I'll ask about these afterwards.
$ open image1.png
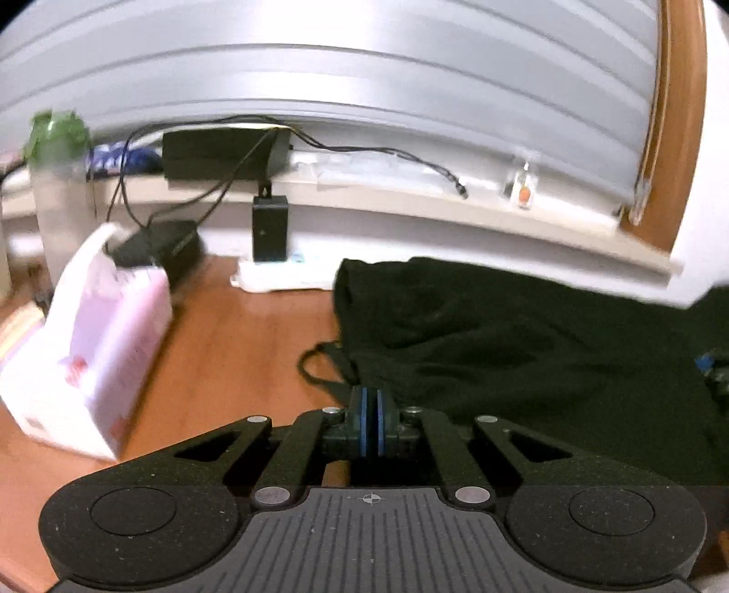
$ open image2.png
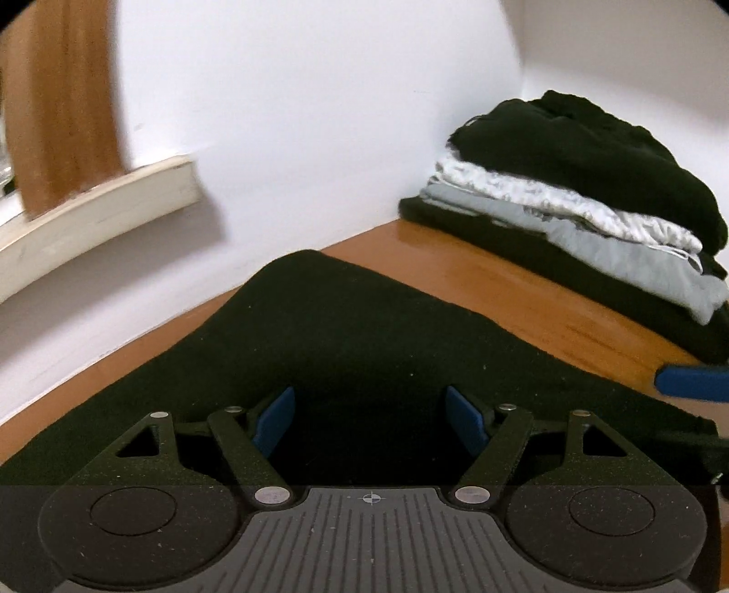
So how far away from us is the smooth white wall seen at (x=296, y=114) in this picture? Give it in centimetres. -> 23.5
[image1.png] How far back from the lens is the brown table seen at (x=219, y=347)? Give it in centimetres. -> 27.2
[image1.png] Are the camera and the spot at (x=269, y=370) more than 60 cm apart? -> No
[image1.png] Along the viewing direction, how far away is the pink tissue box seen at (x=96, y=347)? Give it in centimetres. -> 16.0
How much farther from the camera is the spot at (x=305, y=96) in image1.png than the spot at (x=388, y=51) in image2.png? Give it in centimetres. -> 11.3
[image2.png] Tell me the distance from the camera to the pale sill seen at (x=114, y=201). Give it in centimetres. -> 14.0
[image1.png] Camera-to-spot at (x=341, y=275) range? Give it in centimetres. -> 33.2
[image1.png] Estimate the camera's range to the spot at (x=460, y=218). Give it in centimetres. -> 39.7
